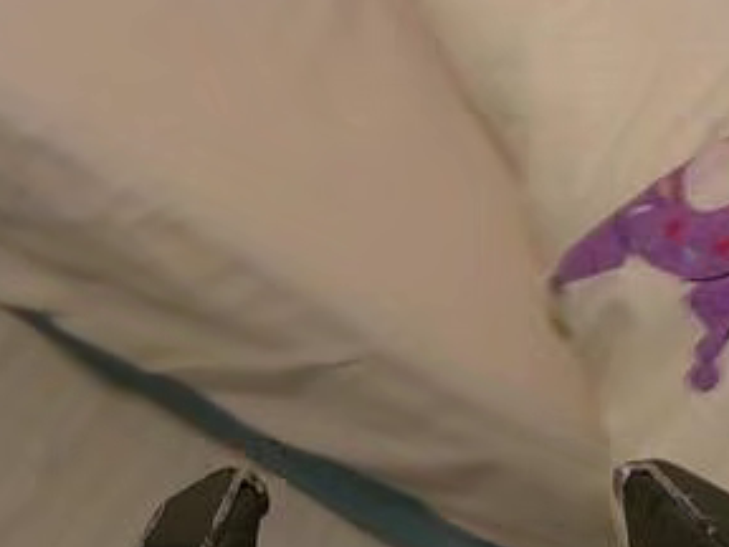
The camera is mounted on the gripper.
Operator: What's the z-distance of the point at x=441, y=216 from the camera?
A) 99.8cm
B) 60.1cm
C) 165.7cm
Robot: B
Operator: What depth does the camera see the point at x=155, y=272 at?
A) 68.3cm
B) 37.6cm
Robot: A
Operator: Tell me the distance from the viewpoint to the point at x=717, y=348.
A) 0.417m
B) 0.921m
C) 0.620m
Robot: A
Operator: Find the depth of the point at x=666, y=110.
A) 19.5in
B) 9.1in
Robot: A
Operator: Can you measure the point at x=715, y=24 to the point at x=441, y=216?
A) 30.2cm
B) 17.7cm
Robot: B
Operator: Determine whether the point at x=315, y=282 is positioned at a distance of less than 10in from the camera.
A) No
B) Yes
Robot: A
